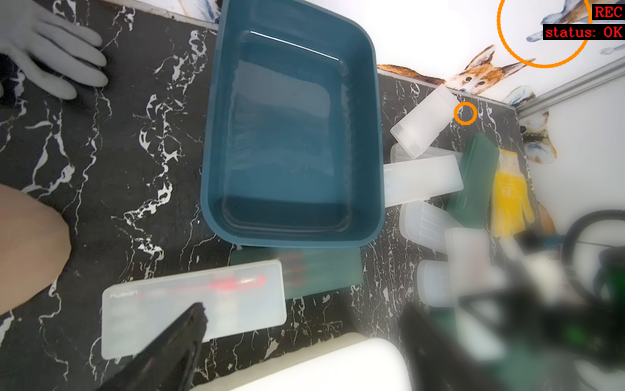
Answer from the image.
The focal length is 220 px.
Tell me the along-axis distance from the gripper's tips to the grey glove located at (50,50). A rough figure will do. 24 centimeters
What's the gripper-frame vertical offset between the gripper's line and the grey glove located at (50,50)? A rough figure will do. 11 centimeters up
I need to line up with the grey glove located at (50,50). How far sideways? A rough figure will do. 30 centimeters left
